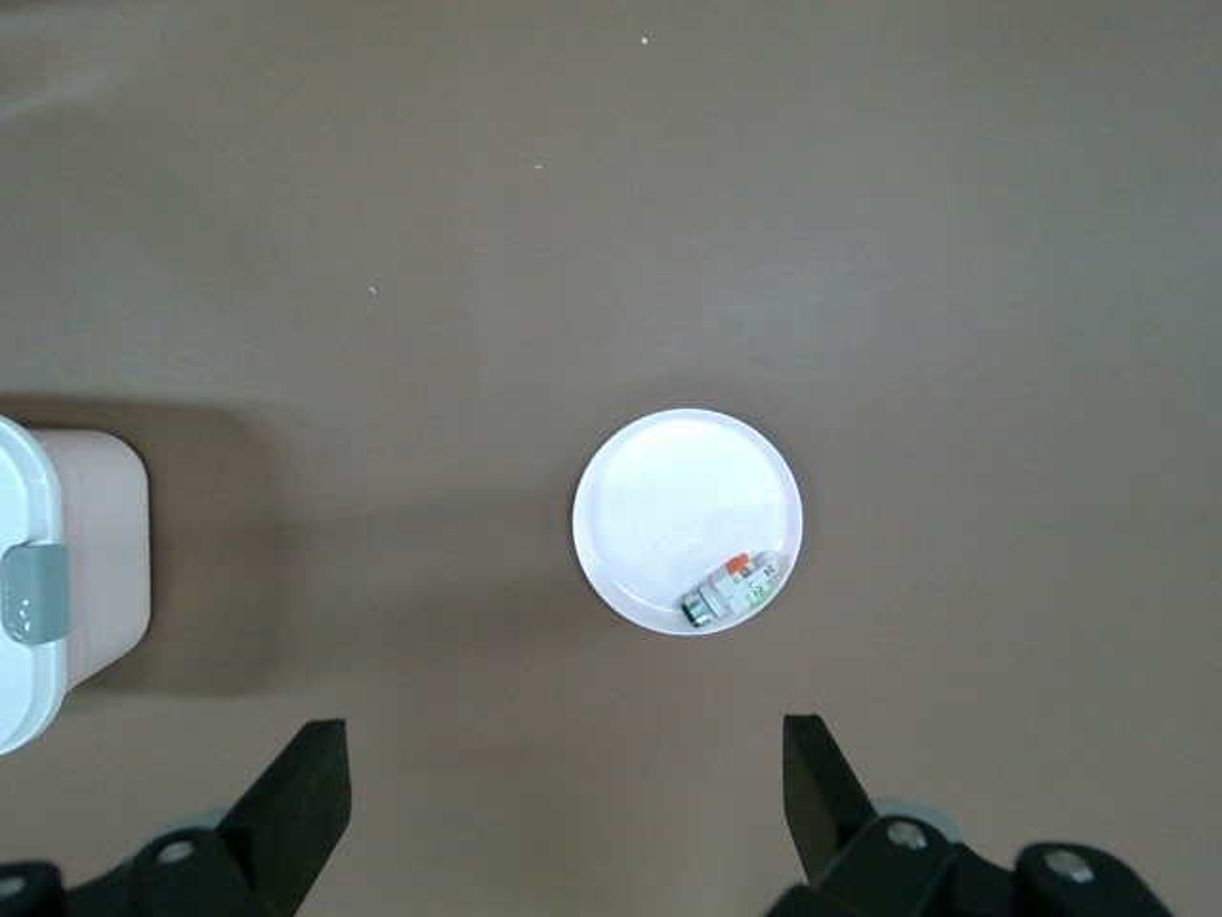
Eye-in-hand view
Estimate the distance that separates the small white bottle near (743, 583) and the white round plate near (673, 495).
3.6 inches.

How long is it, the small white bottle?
3.4 inches.

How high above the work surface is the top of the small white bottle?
1.4 inches.

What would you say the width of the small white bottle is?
1.6 inches.

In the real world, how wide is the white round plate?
7.2 inches.

